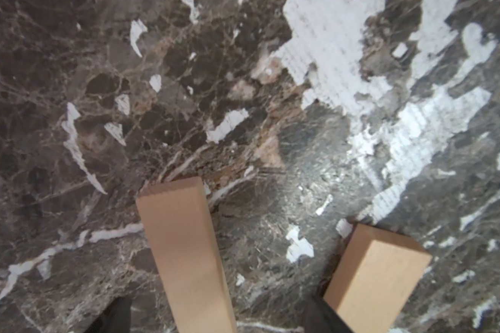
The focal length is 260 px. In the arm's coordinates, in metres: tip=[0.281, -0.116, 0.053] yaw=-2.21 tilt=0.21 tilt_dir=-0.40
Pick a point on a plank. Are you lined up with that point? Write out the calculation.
Plank: at (185, 268)
Spot straight below the gripper: (220, 267)
Error right in the image ≈ -0.016 m
Error up in the image ≈ 0.000 m
Image right, in the arm's axes = (cos(yaw), sin(yaw)) = (cos(-2.21), sin(-2.21)) = (-0.597, -0.803)
Image up, in the arm's axes = (-sin(yaw), cos(yaw)) = (0.803, -0.597)
Move = error right × image right + error up × image up = -0.016 × (-0.597, -0.803) + 0.000 × (0.803, -0.597) = (0.010, 0.013) m
Target = tip + move = (0.281, -0.116) + (0.010, 0.013) = (0.291, -0.103) m
Length of the move = √(0.010² + 0.013²) = 0.016 m
Lined up (within 0.02 m)? 0.016 < 0.02, so yes
